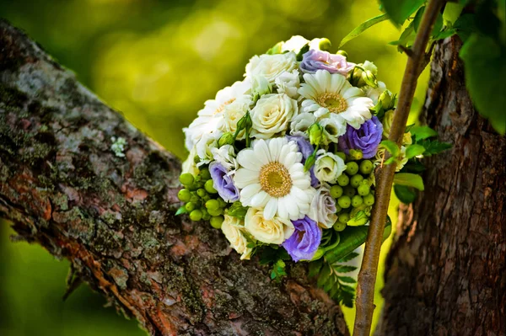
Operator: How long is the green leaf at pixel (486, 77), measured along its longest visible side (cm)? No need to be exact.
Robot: Approximately 9 cm
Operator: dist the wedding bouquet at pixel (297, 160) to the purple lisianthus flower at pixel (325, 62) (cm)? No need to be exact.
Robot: Approximately 14 cm
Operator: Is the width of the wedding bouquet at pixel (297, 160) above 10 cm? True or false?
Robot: True
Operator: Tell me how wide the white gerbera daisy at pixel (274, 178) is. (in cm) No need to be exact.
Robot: Approximately 9 cm
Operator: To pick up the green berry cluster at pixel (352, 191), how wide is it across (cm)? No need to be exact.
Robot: Approximately 5 cm
